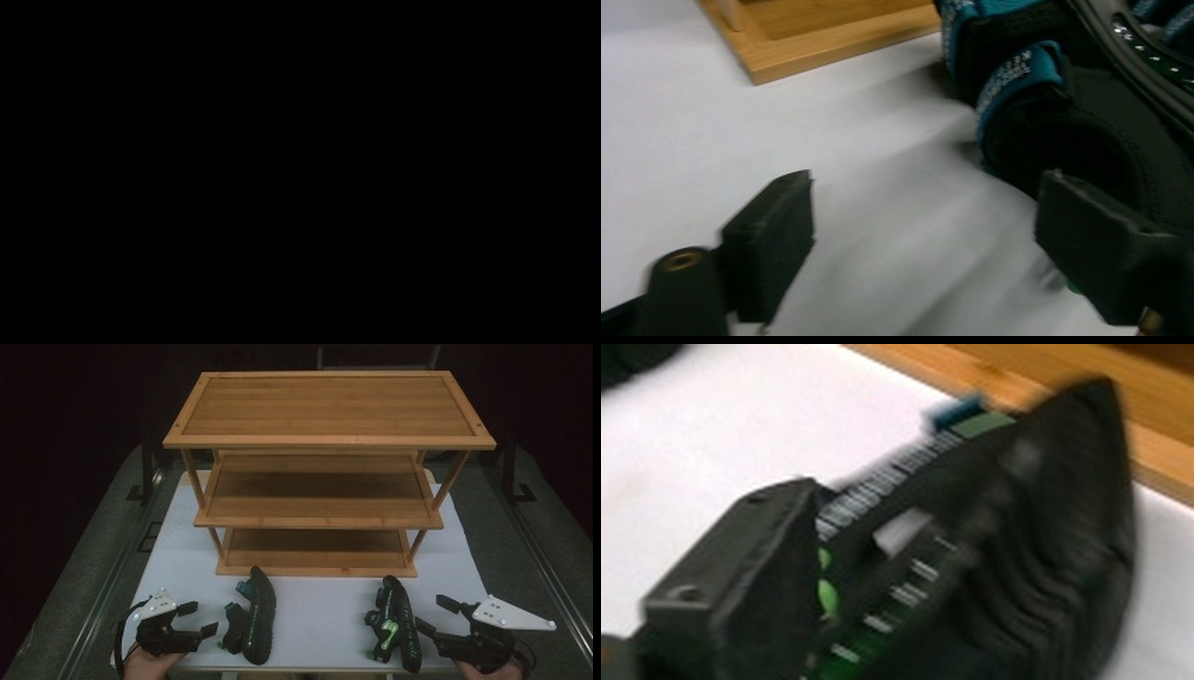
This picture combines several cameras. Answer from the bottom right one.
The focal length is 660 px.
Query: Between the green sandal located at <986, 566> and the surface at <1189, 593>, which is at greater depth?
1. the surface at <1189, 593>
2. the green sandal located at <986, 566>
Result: 1.
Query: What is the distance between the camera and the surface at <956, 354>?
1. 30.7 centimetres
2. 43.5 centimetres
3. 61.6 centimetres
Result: 1.
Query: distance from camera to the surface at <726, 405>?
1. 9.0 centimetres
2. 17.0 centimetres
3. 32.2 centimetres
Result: 3.
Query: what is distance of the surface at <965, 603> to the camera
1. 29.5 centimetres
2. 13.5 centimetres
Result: 2.
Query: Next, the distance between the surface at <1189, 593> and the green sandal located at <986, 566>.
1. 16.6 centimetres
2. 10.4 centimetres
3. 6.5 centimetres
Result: 2.
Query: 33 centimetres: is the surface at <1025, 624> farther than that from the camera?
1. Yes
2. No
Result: 2.
